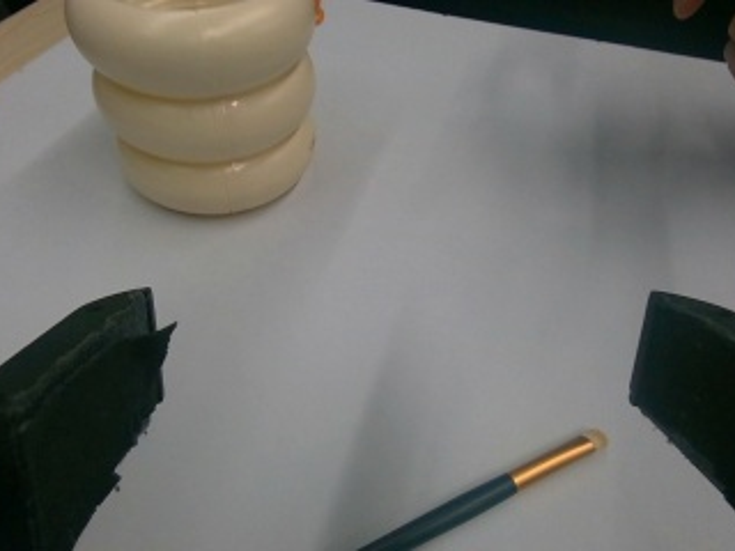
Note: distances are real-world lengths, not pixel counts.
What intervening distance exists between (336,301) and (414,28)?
270 millimetres

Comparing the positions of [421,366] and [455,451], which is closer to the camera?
[455,451]

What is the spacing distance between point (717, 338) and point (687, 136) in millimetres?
312

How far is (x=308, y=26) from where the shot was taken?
0.212 m

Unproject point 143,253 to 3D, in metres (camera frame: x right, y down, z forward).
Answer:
(-0.106, -0.010, 0.232)

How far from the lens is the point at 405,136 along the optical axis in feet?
0.999

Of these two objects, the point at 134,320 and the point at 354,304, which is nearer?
the point at 134,320

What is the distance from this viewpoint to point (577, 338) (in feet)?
0.737

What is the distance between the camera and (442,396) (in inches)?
7.93

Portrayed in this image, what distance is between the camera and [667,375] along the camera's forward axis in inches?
3.41

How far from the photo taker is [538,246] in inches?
10.12

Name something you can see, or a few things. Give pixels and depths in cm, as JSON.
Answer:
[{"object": "brush", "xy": [490, 487], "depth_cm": 17.3}, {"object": "holder", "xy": [207, 97], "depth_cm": 19.9}]

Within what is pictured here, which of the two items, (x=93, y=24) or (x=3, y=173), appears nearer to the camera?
(x=93, y=24)

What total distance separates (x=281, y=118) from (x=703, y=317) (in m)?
0.186

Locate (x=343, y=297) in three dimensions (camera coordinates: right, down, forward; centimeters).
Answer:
(-1.1, 1.0, 22.7)

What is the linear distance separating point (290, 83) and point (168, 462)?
16.3 centimetres

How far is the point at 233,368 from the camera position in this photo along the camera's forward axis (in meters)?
0.200

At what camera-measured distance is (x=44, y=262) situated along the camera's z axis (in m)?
0.224
